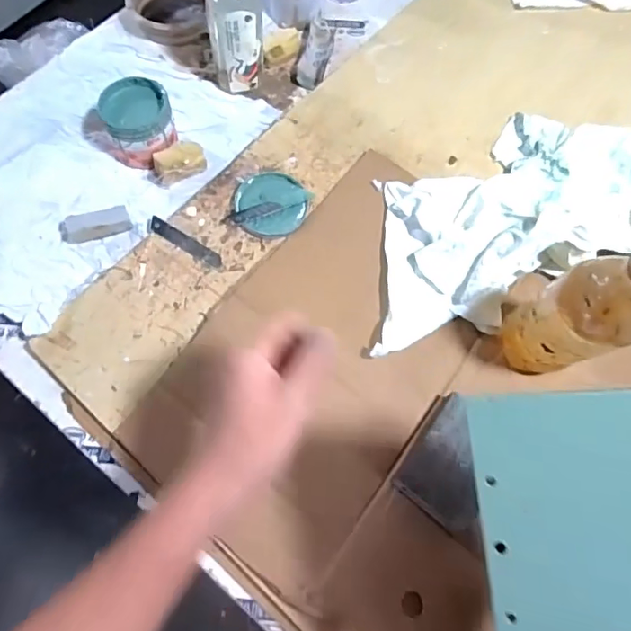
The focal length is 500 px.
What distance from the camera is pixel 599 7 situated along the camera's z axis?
72.2 cm

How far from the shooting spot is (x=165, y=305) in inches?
20.40

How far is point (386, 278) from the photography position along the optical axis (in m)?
0.53

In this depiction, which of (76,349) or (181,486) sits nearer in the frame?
(181,486)

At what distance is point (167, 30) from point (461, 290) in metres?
0.53

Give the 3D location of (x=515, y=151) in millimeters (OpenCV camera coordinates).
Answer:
(244, -204, 624)

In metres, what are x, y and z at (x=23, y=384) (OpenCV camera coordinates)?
(-0.297, 0.069, 0.493)

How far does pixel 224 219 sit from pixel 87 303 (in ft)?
0.57

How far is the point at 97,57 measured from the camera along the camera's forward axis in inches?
25.69

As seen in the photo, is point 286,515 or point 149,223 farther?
point 149,223

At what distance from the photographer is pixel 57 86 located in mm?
615

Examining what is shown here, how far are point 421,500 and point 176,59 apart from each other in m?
0.62

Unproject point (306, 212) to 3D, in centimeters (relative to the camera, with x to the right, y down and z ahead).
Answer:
(-1.2, -11.9, 56.6)

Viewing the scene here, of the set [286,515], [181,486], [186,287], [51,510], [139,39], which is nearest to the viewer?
[181,486]

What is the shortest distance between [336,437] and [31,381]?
311mm

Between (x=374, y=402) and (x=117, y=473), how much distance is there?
0.832 ft

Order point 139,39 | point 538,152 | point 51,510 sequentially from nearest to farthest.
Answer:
point 538,152 → point 139,39 → point 51,510

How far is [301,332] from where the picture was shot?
0.34 m

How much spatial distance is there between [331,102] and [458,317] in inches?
12.53

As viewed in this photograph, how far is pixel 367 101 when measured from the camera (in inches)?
24.95

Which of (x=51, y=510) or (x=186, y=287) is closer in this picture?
(x=186, y=287)

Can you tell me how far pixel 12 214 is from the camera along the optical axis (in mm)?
542

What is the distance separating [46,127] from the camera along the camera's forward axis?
1.935ft
